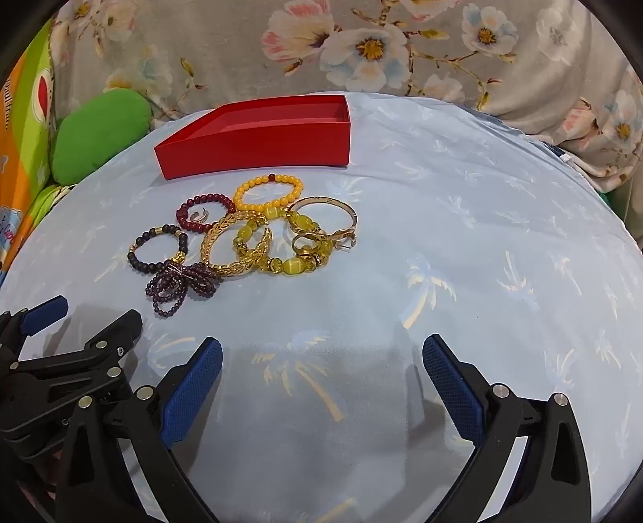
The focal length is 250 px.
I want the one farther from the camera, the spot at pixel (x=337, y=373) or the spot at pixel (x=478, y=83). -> Given the spot at pixel (x=337, y=373) and the spot at pixel (x=478, y=83), the farther one from the lens is the spot at pixel (x=478, y=83).
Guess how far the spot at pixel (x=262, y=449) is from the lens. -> The spot at pixel (x=262, y=449) lies at roughly 3.6 in from the camera.
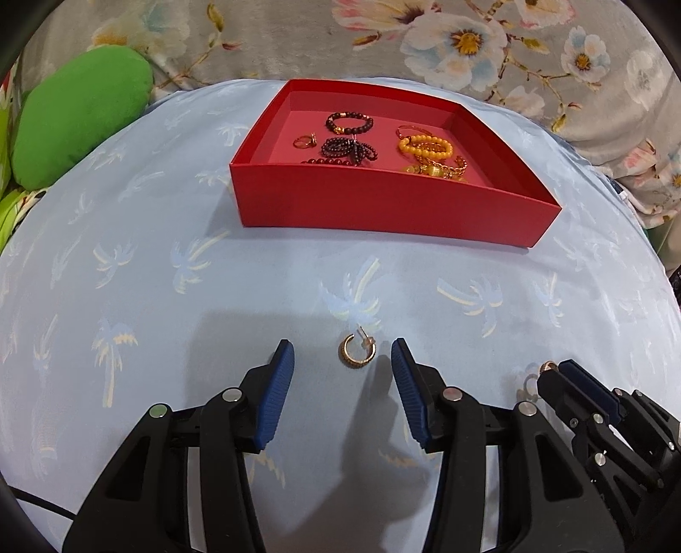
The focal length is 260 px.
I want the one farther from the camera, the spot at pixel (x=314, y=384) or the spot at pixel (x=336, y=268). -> Given the spot at pixel (x=314, y=384) and the spot at pixel (x=336, y=268), the farther one from the lens is the spot at pixel (x=336, y=268).
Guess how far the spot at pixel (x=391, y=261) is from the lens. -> The spot at pixel (x=391, y=261) lies at roughly 6.4 in from the camera.
